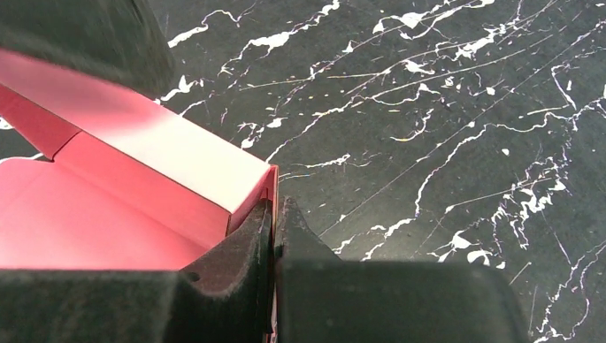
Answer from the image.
Query: does pixel (596, 204) sit closer to the lens than pixel (531, 11) does
Result: yes
Query: How far from pixel (266, 57) is pixel (596, 204)? Round it.
Result: It's about 0.23 m.
Query: Of pixel (492, 57) and pixel (122, 208), which one is farther from the camera?
Result: Looks like pixel (492, 57).
Query: i need the depth for pixel (266, 57)
Round it.
Result: It's roughly 0.25 m from the lens.
Query: What's the camera depth reading for pixel (38, 325)? Round it.
Result: About 0.03 m.
